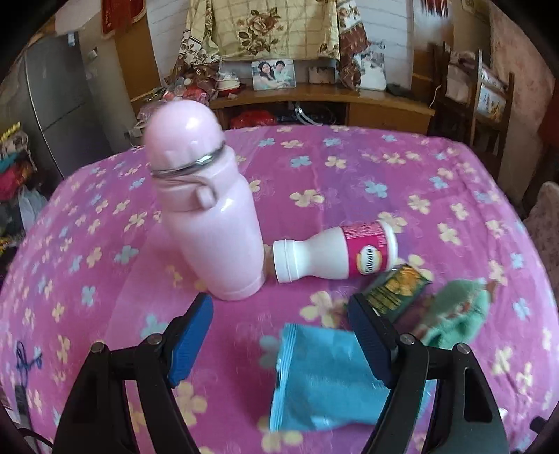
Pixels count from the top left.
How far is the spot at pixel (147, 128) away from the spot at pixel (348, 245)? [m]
0.169m.
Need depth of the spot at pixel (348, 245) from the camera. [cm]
17.3cm.
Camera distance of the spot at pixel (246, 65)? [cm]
98.5cm.
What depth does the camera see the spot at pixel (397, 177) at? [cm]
31.1cm.
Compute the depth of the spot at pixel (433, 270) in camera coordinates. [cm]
19.6cm.
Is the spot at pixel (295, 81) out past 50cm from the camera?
Yes.
